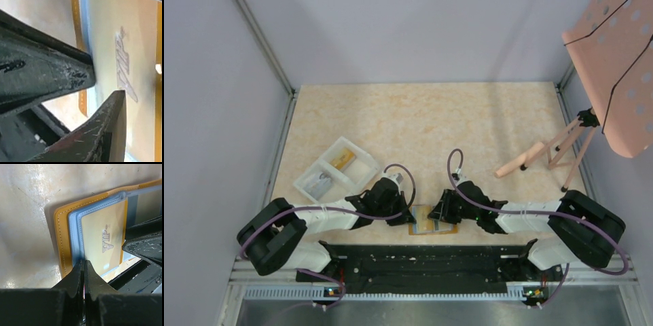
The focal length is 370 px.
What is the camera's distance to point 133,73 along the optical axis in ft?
0.52

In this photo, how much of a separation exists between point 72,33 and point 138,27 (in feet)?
0.25

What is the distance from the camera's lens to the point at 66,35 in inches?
8.77

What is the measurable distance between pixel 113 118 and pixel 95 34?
76 mm

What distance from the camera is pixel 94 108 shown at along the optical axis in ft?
0.69

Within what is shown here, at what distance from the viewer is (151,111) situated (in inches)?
6.10

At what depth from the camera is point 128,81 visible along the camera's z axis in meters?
0.16

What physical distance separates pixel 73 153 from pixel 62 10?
0.469 feet

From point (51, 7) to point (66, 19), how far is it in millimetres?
18

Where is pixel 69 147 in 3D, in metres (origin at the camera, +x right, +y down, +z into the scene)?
(-0.002, 0.016, 0.091)

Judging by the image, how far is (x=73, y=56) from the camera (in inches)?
7.34

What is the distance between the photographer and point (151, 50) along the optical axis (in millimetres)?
141

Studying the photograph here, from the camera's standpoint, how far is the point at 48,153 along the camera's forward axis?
0.09 metres

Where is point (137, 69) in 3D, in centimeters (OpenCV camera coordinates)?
(2.4, -0.5, 15.4)

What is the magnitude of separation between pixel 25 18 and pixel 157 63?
0.471 ft

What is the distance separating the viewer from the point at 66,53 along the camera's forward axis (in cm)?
18.6

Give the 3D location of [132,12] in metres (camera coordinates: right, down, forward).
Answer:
(0.021, -0.028, 0.144)
